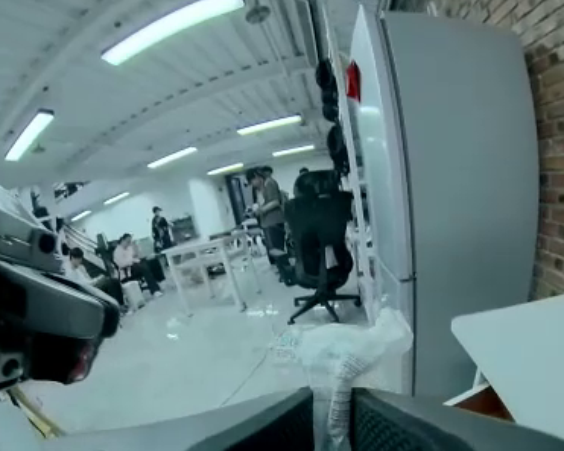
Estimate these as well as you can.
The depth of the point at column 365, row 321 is 166 centimeters.
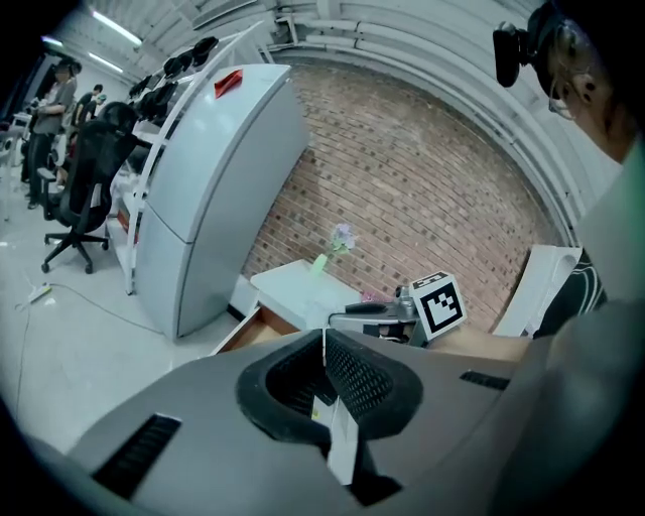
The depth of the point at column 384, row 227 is 101 centimeters.
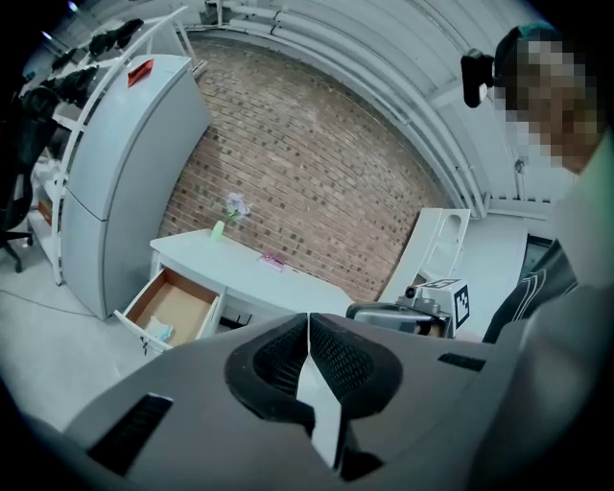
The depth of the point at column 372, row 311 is 16 centimeters.
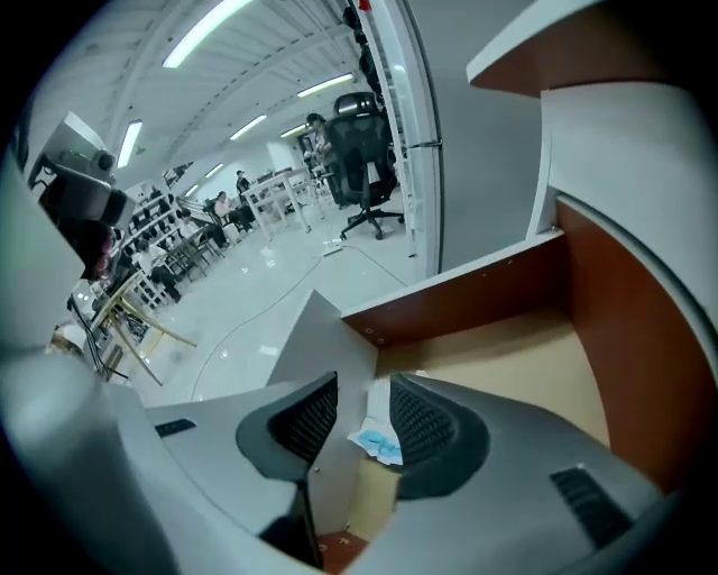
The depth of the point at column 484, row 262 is 14 centimeters.
